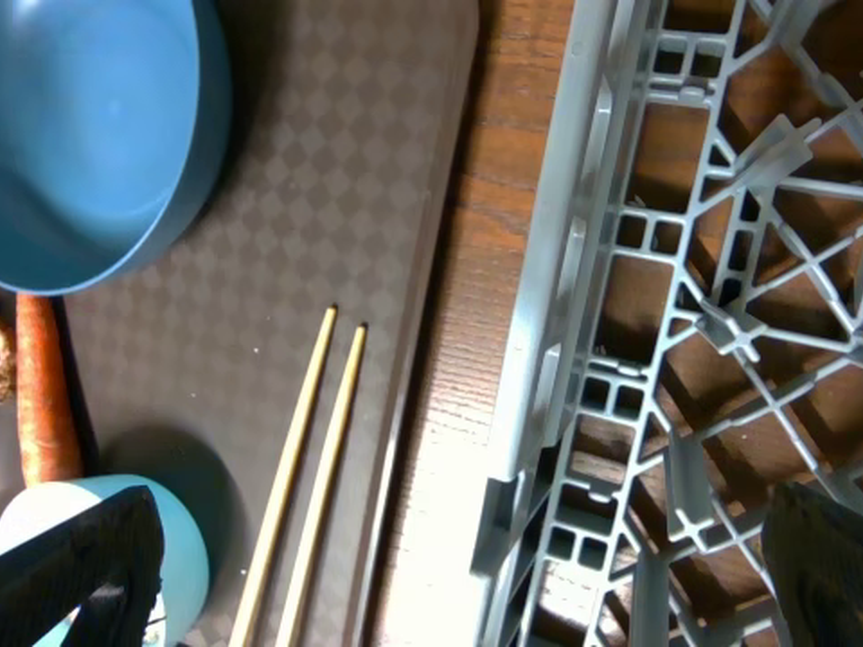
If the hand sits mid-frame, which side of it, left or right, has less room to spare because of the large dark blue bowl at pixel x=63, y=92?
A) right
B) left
B)
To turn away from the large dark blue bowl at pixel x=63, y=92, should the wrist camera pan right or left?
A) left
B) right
B)
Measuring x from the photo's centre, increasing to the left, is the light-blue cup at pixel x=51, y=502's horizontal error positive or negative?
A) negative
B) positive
B)
